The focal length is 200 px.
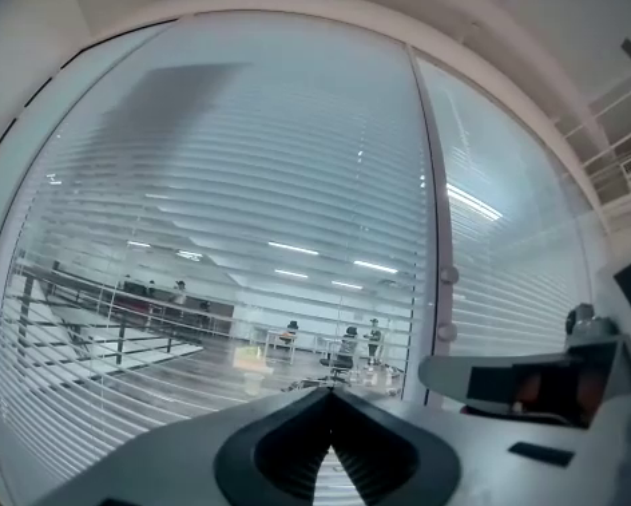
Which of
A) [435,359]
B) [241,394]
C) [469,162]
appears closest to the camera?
[435,359]

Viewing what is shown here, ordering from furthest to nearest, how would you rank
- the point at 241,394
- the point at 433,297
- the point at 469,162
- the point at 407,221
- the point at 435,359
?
the point at 469,162 → the point at 407,221 → the point at 433,297 → the point at 241,394 → the point at 435,359

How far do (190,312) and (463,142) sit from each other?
31.16 inches

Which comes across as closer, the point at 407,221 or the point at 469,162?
the point at 407,221

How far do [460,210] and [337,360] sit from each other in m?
0.422

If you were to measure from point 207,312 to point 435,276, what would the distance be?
0.372 m

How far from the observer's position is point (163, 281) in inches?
10.55

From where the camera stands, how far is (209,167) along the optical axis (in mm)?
342

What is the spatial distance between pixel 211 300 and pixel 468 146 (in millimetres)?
764

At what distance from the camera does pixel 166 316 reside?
0.252 metres

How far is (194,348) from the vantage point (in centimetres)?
24.5

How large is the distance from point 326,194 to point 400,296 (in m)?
0.218

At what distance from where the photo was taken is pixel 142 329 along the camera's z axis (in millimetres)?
237

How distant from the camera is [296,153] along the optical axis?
0.378 meters

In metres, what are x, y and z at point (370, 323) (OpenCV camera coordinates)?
(0.087, 0.109, 0.295)

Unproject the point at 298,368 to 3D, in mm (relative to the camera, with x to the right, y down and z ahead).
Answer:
(-26, 165, 259)

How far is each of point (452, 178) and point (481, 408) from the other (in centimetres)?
51.6

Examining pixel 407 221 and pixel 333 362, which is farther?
pixel 407 221

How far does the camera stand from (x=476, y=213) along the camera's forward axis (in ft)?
1.357

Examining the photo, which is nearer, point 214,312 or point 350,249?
point 214,312

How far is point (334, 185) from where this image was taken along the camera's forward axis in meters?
0.366

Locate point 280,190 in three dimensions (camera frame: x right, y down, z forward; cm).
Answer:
(-6.1, -10.8, 34.6)

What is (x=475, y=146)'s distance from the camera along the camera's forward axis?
0.510 meters
